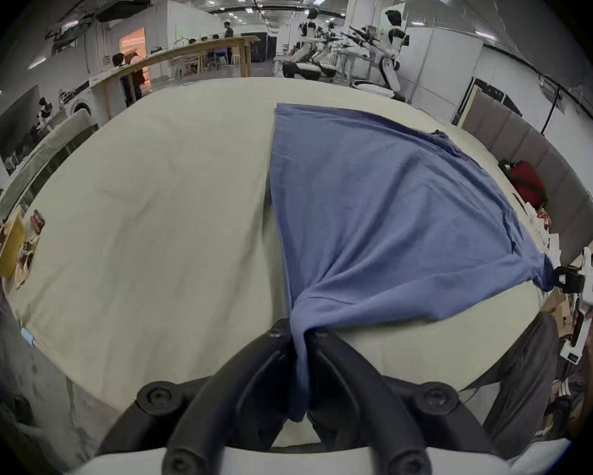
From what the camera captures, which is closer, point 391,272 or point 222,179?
point 391,272

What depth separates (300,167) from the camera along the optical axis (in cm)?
22.6

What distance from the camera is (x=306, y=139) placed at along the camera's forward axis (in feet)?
0.889

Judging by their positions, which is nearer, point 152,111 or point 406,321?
point 406,321

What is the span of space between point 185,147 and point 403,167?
35.6cm

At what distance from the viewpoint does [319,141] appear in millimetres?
272

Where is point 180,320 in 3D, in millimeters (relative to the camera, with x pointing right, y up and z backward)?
(-88, -63, -118)

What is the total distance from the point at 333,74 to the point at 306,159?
491.3 centimetres

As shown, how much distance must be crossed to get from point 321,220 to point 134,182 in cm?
26.3

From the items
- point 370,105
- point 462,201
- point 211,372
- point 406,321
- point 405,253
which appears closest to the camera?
point 211,372

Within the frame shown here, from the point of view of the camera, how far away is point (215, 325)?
0.121 m

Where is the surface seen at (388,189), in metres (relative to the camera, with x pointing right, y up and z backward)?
(0.123, 0.064, -0.228)

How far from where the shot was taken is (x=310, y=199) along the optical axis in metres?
0.202

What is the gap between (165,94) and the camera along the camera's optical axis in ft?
1.854

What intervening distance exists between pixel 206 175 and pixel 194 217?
7.0 cm

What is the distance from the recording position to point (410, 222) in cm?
19.9

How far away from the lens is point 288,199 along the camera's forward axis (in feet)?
0.648

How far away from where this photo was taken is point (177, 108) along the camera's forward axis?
0.396 metres

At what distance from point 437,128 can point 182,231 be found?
95.2cm

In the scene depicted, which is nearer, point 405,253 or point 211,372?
point 211,372

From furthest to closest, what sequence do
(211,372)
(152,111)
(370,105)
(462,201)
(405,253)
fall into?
1. (370,105)
2. (152,111)
3. (462,201)
4. (405,253)
5. (211,372)

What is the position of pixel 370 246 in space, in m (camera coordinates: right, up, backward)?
(0.074, -0.009, -0.181)

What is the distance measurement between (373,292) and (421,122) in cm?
76.2
